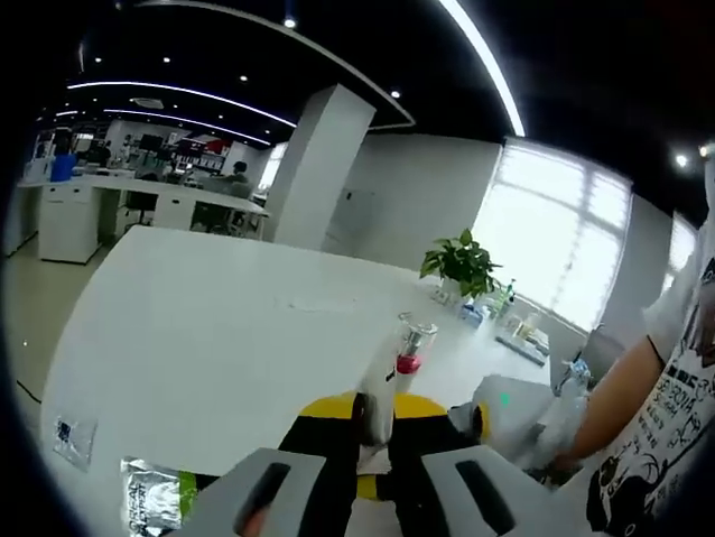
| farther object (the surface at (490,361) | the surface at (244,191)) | surface at (244,191) |
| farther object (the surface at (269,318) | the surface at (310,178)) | surface at (310,178) |
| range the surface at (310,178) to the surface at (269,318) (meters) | 2.5 |
